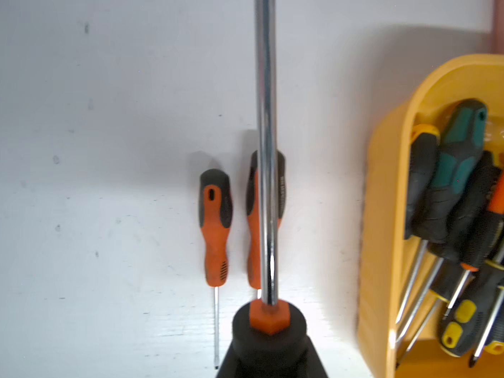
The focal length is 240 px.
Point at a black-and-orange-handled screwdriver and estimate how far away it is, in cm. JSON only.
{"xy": [214, 180], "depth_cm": 16.9}
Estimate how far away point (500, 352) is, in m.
0.213
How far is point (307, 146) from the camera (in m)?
0.198
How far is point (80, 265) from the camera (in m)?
0.186
